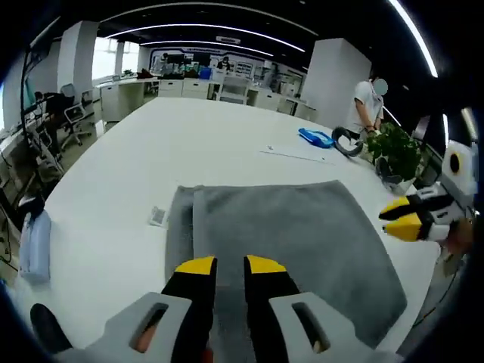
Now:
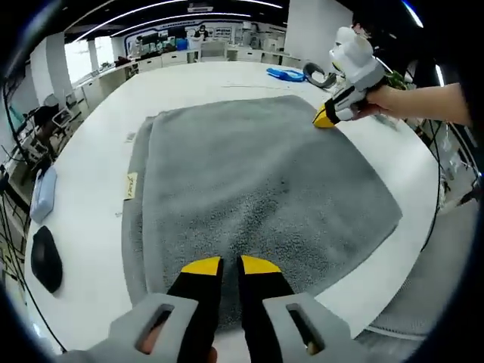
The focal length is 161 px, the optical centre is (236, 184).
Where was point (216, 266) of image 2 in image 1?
on the gripper
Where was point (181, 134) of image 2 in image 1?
[229, 236]
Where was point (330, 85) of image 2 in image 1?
[356, 154]
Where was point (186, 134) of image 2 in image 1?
[235, 237]
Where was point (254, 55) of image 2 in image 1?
[273, 99]
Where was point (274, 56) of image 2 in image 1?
[290, 101]
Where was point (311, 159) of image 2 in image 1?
[354, 271]
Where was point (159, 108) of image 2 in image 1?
[190, 171]
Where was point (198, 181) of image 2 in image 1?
hidden
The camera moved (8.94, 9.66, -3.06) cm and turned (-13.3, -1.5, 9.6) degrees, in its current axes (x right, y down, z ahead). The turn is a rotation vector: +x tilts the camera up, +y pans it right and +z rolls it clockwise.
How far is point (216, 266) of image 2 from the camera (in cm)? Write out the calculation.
In image 1: it moves with the camera, so can't triangulate
Estimated depth ≈ 9.1 cm
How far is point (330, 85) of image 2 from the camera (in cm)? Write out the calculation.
In image 1: (356, 154)
Lens distortion: too large to triangulate
Estimated depth ≈ 51.4 cm
